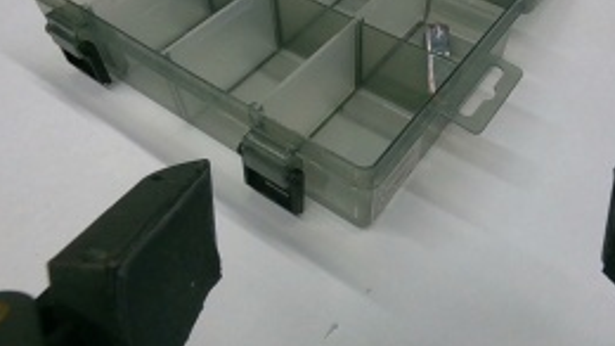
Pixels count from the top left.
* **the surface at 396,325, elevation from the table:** 0 cm
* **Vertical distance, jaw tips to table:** 8 cm
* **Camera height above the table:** 18 cm
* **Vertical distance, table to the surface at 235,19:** 3 cm
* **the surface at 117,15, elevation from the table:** 3 cm
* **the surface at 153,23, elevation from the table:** 2 cm
